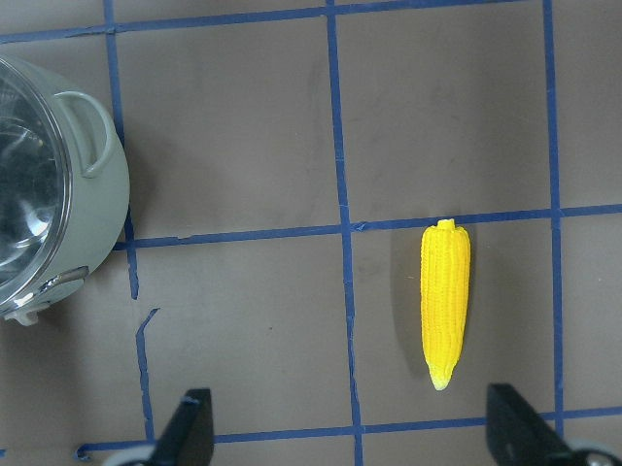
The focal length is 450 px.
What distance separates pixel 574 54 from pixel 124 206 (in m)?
0.507

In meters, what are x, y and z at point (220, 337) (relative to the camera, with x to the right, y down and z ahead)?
(-0.106, 0.118, 0.519)

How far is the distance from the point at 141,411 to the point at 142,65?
1.292 feet

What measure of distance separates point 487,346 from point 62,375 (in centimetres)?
49.3

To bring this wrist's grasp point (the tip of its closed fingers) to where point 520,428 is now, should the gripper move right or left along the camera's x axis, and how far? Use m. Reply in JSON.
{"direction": "right", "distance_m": 0.044}

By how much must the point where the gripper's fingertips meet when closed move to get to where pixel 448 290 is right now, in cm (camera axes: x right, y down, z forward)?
(12.9, 0.0, 30.6)

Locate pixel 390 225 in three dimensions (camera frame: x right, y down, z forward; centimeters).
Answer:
(8.7, -1.0, 50.6)

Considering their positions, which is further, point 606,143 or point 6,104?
point 606,143

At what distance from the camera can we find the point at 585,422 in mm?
523

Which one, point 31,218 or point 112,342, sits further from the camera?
point 112,342

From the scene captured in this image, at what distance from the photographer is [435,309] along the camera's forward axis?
1.551 ft

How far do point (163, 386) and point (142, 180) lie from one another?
0.240 meters

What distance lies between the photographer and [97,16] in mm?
490

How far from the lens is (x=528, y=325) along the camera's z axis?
1.689ft

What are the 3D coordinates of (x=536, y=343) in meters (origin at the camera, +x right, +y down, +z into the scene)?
(0.257, 0.125, 0.516)

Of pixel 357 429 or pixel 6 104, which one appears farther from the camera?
pixel 357 429

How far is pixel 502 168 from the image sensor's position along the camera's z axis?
1.640 feet

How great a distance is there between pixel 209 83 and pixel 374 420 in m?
0.427

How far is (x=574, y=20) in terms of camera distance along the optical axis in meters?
0.486

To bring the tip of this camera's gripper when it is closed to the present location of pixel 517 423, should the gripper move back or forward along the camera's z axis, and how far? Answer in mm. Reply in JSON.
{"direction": "back", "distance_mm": 37}

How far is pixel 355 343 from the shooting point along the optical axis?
51.8 cm

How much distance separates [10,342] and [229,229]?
11.39 inches

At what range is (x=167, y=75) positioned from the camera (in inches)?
19.46

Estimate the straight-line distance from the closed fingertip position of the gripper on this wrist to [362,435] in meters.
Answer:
0.410

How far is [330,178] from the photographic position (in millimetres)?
502
